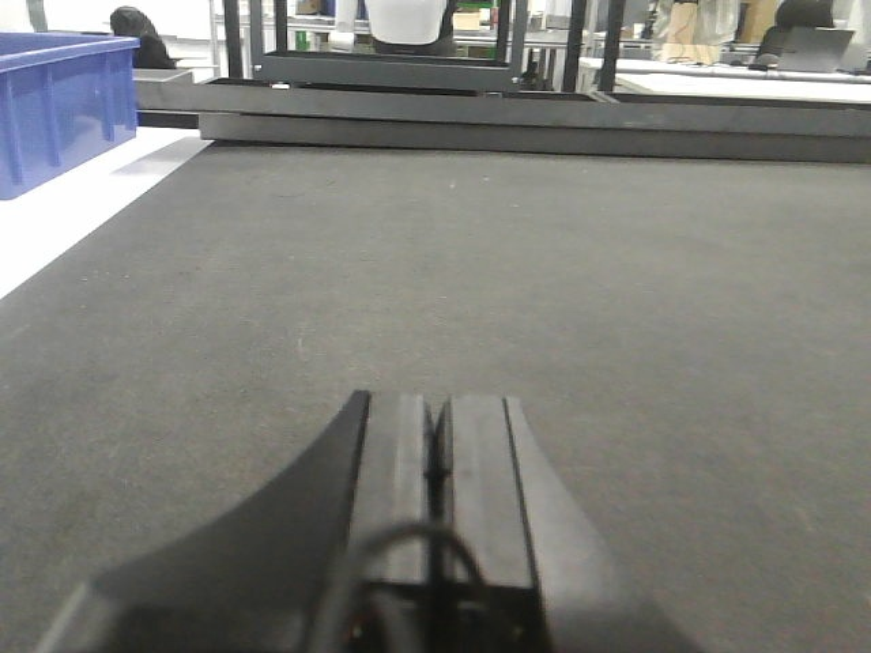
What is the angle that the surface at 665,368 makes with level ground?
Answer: 0 degrees
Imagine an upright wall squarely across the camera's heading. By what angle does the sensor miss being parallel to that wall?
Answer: 26 degrees
